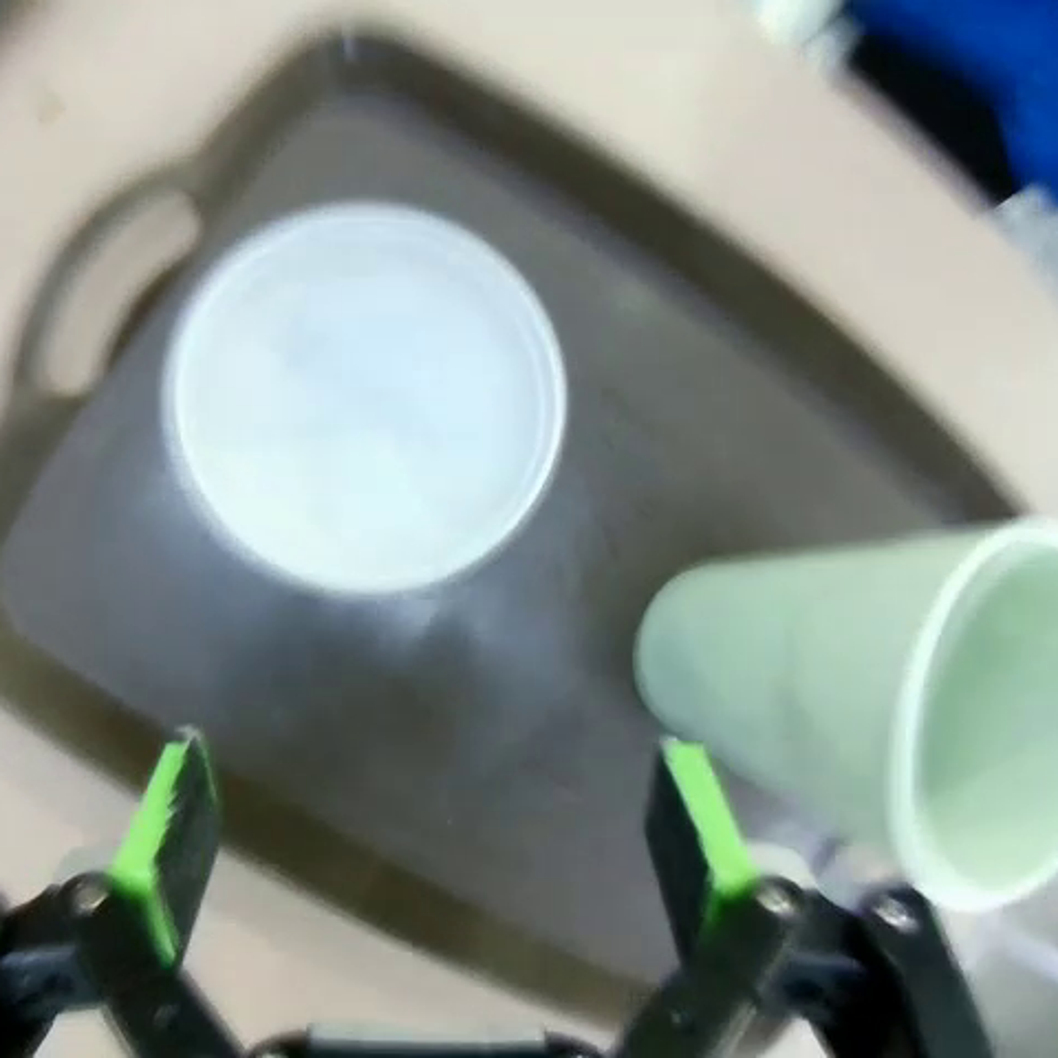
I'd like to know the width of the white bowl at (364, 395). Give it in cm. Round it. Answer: ~12 cm
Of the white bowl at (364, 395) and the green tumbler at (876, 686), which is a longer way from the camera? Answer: the white bowl
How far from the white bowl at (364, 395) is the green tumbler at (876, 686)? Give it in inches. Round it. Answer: ~7 in
